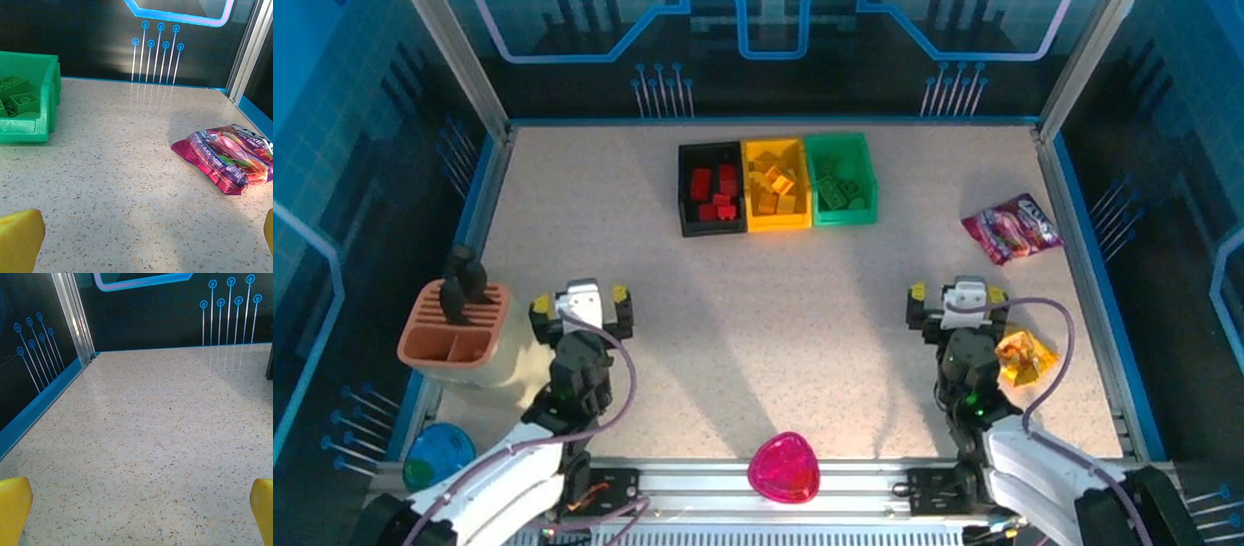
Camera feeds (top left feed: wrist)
I need to move sideways to line up with the crinkly purple foil snack packet near x=235, y=156, and the move is 4.3 inches to the right.
Along where the gripper points, the separation between its tips and the crinkly purple foil snack packet near x=235, y=156 is 7.3 inches.
